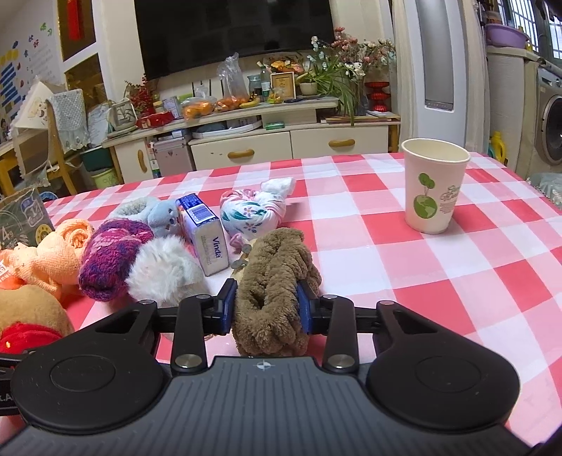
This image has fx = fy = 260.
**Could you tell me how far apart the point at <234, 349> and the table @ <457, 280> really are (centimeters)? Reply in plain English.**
Straight line: 17.7 centimeters.

